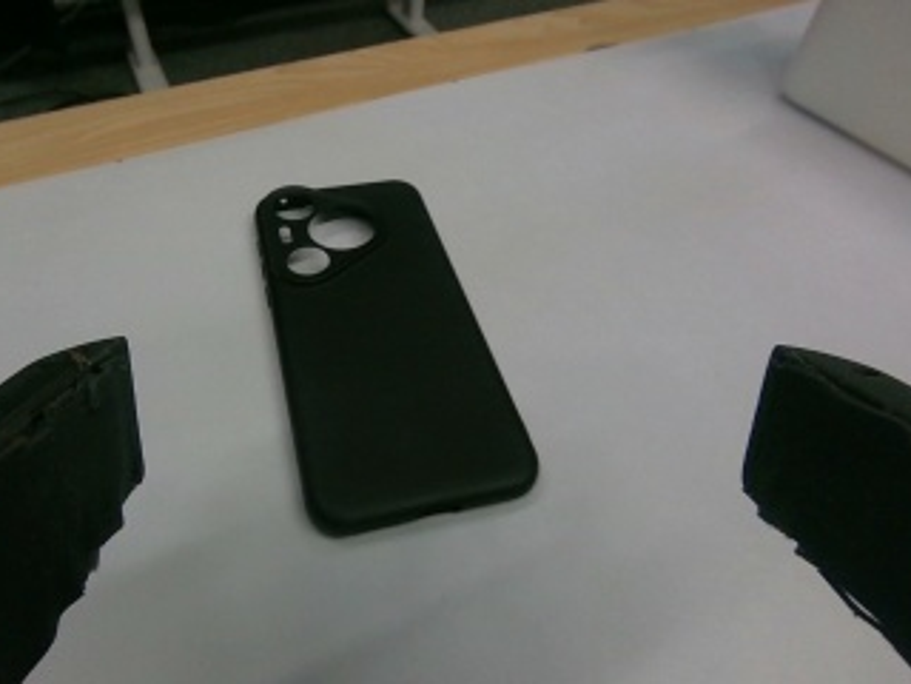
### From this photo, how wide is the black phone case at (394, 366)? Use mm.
75 millimetres

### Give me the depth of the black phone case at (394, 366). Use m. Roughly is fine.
0.22 metres

